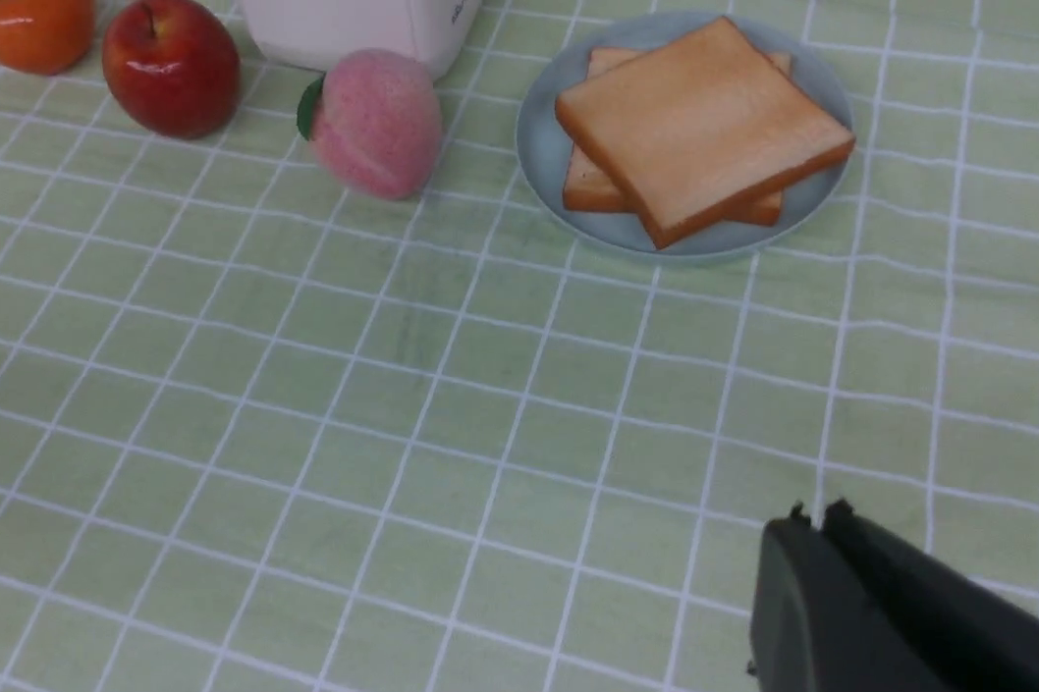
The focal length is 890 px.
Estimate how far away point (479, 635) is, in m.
0.39
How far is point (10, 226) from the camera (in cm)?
55.8
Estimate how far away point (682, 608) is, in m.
0.39
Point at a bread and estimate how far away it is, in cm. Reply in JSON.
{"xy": [695, 124], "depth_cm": 48.1}
